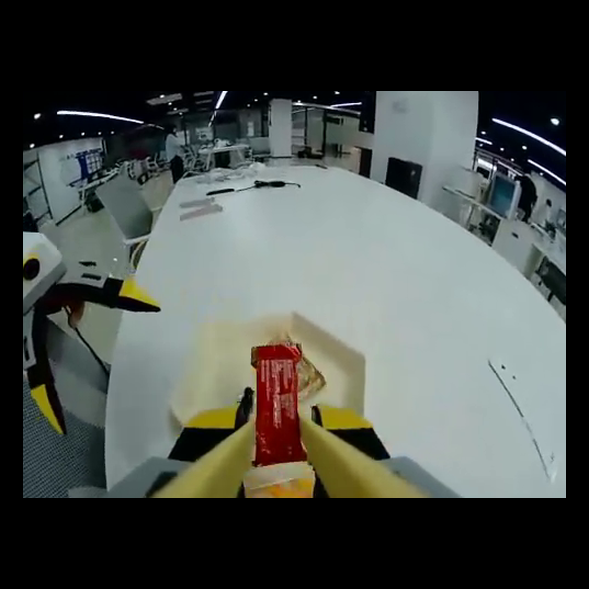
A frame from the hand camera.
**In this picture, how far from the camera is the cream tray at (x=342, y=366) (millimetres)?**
266 millimetres

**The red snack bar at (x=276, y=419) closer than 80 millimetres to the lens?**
no

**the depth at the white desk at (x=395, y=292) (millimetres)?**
402 millimetres

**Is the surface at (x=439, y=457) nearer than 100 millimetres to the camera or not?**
no

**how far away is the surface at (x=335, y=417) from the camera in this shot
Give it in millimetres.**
91 millimetres

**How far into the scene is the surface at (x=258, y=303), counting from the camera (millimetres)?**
363 millimetres

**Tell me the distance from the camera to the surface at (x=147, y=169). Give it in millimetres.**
4729 millimetres

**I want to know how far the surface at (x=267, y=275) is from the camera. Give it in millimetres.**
421 millimetres

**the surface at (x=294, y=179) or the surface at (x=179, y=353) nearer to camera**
the surface at (x=179, y=353)

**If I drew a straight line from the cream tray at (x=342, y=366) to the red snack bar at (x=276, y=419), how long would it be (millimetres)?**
165 millimetres

